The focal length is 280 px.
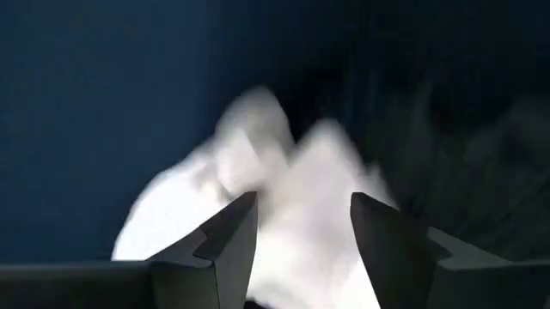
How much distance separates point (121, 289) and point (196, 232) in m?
0.036

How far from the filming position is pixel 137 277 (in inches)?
1.37

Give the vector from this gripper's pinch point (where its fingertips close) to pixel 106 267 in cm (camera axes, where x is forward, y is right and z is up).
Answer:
(-7.4, -3.2, 0.4)

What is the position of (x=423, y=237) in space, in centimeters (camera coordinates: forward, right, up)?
(6.8, 3.5, -2.0)

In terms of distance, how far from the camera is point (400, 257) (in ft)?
0.232

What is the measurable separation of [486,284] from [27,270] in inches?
2.63

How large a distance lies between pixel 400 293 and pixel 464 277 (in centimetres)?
2.6

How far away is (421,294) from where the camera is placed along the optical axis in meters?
0.062

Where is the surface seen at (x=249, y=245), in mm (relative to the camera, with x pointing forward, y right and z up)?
(89, -9, -29)

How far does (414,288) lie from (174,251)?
5.6cm

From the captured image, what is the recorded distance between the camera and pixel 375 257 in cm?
8.4

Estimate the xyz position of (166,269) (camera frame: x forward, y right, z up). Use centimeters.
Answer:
(3.8, -1.5, -1.6)

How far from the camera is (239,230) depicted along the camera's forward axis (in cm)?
7.5

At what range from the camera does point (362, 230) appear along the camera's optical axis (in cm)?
9.3

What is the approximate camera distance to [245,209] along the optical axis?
88 millimetres

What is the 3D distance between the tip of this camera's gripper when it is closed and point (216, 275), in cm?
5.6

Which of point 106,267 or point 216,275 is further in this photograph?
point 216,275

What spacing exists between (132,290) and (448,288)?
56 mm

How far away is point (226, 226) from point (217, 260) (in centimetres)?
1.6

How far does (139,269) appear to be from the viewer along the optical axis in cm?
3.5

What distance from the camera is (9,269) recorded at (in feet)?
0.114
